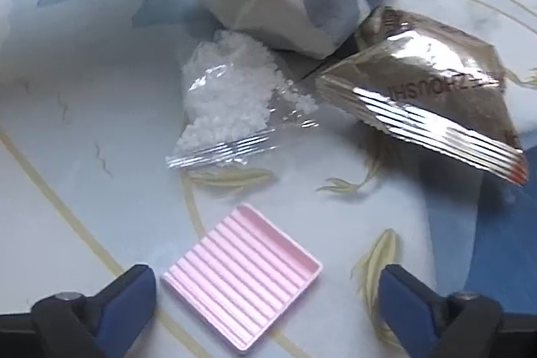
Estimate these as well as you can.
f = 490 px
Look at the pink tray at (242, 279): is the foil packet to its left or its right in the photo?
right
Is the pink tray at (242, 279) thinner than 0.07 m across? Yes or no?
yes
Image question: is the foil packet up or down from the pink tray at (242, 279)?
up
